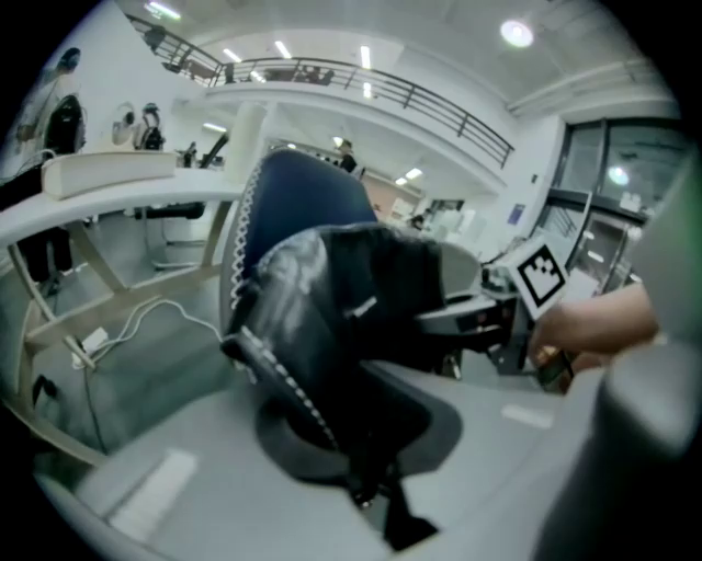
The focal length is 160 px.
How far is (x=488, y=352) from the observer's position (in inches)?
6.55

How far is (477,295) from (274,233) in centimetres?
26.7

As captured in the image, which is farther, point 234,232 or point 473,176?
point 473,176

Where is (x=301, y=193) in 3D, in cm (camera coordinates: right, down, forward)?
(-6.7, -11.5, 19.9)

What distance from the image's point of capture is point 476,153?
7.406 ft

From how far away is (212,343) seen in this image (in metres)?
0.63

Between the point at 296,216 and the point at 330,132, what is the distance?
4757mm

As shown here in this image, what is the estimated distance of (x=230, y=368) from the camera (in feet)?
1.92

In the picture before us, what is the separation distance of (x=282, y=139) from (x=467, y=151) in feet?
12.56

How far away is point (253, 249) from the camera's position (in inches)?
5.74

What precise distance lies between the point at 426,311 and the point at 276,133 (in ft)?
14.49

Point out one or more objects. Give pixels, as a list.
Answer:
- railed balcony (385,93)

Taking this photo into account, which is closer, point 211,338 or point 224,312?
point 224,312

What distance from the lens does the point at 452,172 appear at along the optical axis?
296.7 cm

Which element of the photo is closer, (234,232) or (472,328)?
(234,232)

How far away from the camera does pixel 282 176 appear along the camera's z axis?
0.561 feet

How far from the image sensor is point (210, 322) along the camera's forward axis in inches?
28.10

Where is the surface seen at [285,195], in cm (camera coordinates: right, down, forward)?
(-8.0, -10.3, 18.0)
